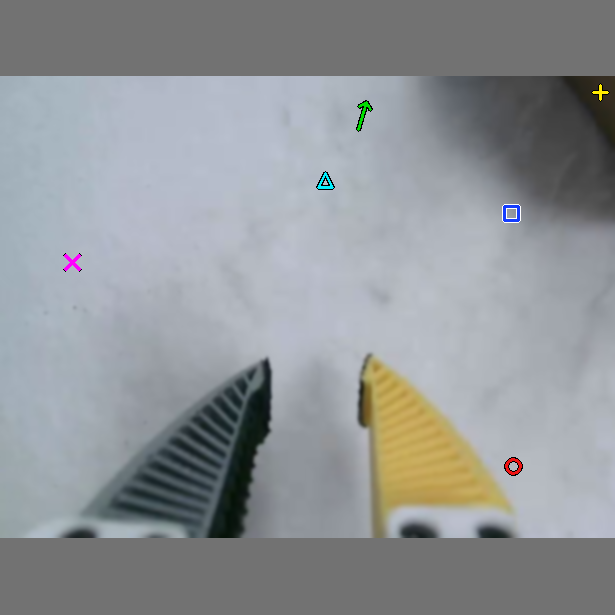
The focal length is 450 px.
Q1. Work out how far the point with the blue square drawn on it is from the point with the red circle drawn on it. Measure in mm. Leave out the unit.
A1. 91

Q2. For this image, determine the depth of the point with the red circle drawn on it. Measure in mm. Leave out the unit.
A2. 155

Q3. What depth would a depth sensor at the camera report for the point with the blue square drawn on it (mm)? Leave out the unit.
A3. 174

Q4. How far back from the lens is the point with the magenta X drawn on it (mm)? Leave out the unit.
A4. 253

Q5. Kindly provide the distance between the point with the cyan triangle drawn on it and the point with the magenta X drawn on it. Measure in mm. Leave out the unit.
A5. 149

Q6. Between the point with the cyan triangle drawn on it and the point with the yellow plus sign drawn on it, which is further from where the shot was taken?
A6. point with the cyan triangle drawn on it

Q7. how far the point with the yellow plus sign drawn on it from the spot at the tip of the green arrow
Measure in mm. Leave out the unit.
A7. 91

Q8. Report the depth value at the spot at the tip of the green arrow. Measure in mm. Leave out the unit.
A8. 205

